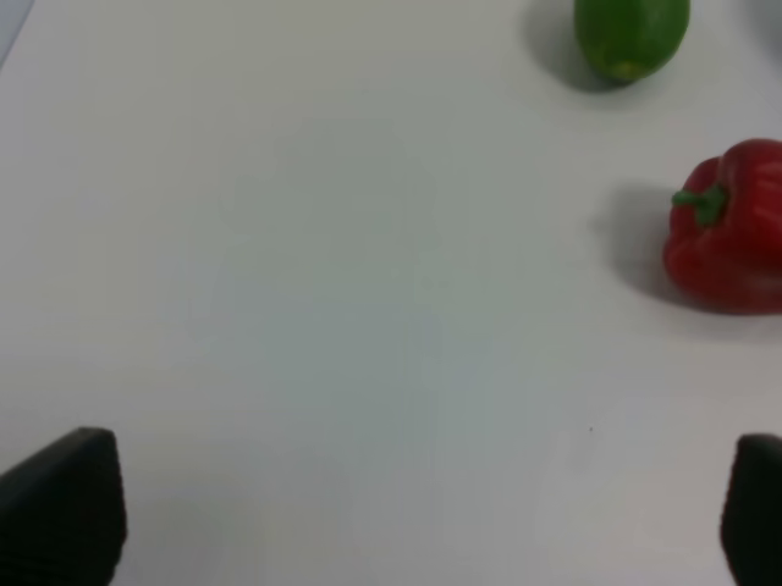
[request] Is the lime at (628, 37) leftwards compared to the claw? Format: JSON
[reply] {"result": false}
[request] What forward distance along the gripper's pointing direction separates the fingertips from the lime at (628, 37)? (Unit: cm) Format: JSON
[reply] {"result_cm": 35}
